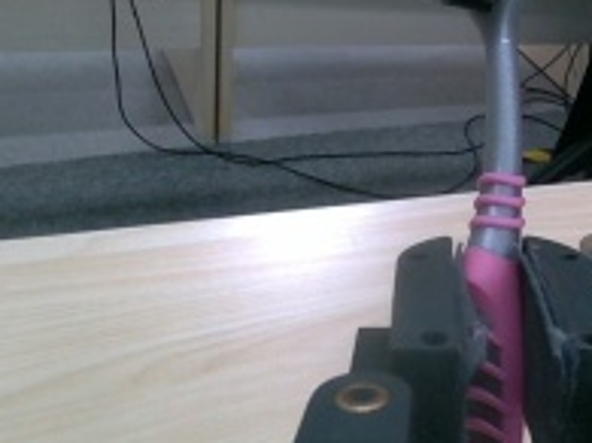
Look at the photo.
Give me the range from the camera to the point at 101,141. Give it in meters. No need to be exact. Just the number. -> 1.58
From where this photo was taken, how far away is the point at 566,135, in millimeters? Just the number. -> 1565
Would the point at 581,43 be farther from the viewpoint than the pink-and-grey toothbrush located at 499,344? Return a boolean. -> true
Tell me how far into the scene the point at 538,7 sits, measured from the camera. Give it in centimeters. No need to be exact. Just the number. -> 162
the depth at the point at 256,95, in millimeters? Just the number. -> 1712
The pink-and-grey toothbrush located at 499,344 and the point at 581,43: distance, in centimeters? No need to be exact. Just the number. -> 186
